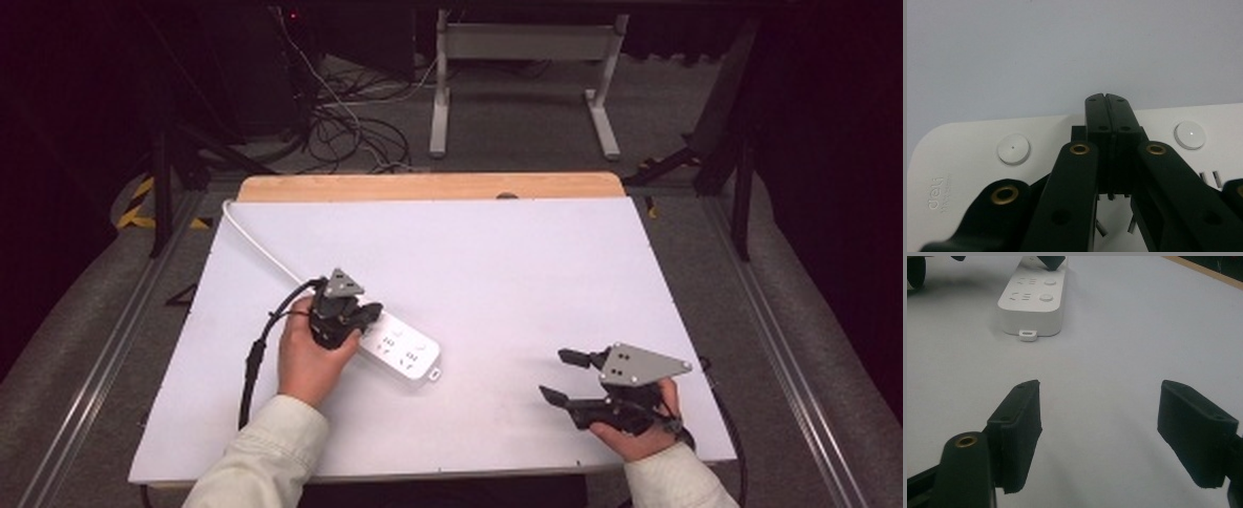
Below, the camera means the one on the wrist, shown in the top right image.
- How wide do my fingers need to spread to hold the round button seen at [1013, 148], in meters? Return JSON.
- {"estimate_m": 0.014}
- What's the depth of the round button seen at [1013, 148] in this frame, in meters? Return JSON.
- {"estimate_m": 0.104}
